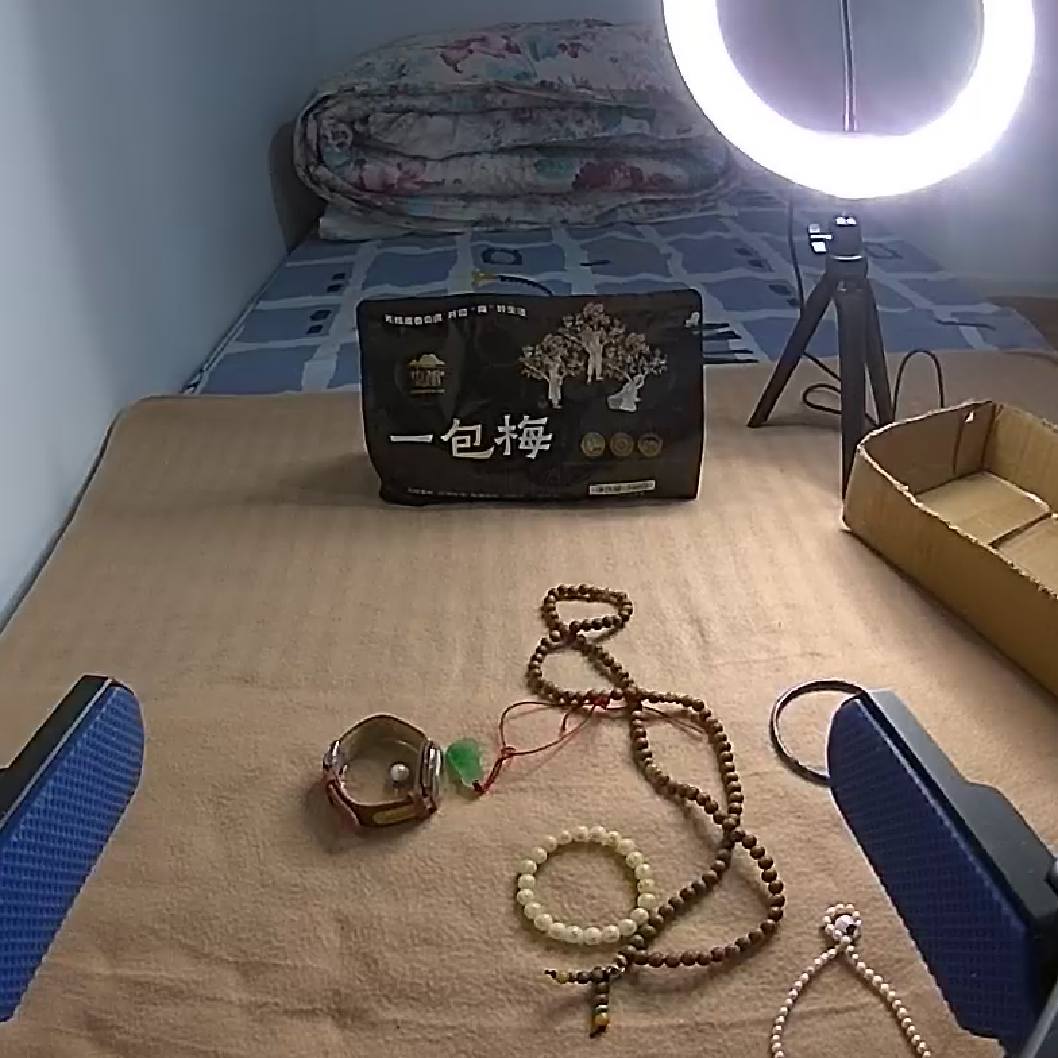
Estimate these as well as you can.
Please, the length of the black snack bag in cm? 23.6
In the real world, how wide is the black snack bag in cm? 14.4
How far does the camera sit from the tan blanket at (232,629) in cm? 48.5
If you measured straight from the watch at (383,773) to the tan blanket with a ruler, what would you get in cm? 15.1
Estimate how far from the lens the black snack bag is. I need it in cm. 56.5
